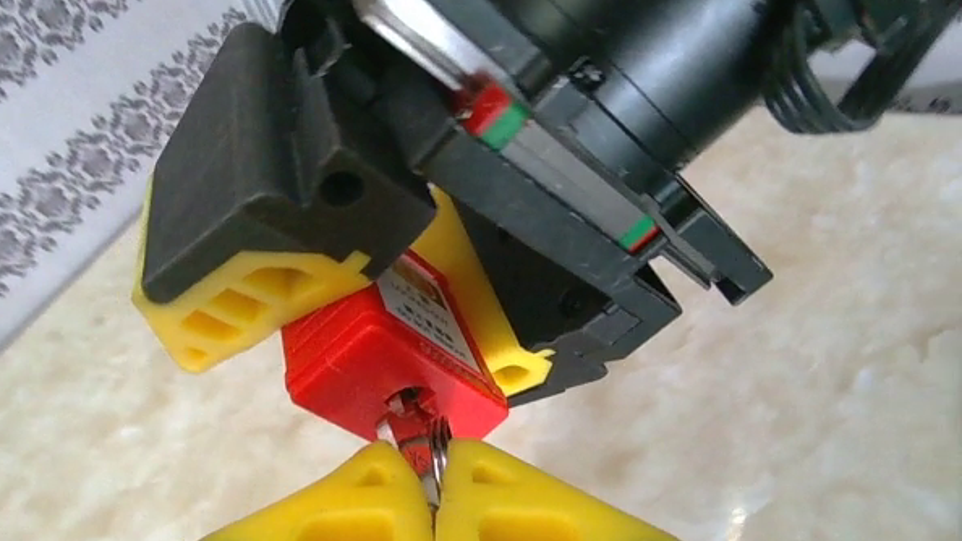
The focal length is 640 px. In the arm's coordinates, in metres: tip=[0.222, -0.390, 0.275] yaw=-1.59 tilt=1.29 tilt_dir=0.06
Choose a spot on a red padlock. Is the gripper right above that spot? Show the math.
Red padlock: pixel (350, 370)
Spot straight below the gripper: below the picture
Error right in the picture ≈ -0.011 m
Error up in the picture ≈ 0.015 m
Picture right, in the arm's axes = (cos(yaw), sin(yaw)) = (cos(-1.59), sin(-1.59)) = (-0.019, -1.000)
Picture up, in the arm's axes = (-sin(yaw), cos(yaw)) = (1.000, -0.019)
Move = error right × picture right + error up × picture up = -0.011 × (-0.019, -1.000) + 0.015 × (1.000, -0.019) = (0.015, 0.011) m
Target = tip + move = (0.222, -0.390) + (0.015, 0.011) = (0.237, -0.379) m
Length of the move = √(0.015² + 0.011²) = 0.019 m
Lined up (within 0.02 m)? 0.019 < 0.02, so yes
